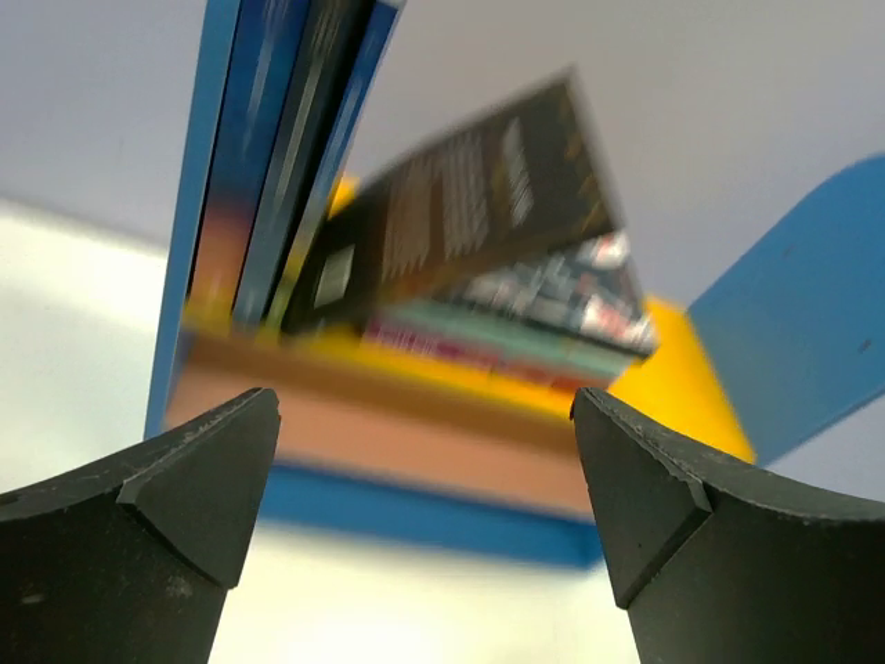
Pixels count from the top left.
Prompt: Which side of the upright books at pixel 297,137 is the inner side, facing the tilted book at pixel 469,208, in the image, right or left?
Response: Right

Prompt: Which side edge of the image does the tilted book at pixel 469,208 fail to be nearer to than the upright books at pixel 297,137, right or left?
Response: Left

